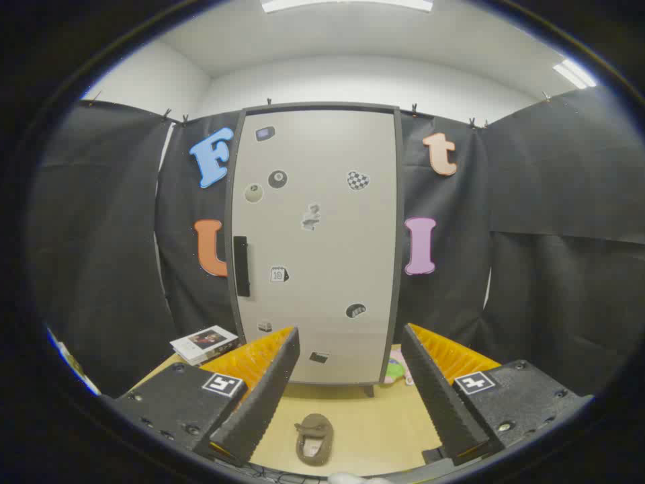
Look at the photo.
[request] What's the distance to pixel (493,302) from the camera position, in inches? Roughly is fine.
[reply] 30 in
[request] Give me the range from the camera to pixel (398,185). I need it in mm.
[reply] 234 mm
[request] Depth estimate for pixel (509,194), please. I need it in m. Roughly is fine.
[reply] 0.66 m
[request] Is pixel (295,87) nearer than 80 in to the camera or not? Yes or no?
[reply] Yes
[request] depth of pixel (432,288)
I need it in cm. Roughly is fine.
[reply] 86 cm
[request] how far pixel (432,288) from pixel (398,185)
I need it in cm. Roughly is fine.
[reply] 81 cm
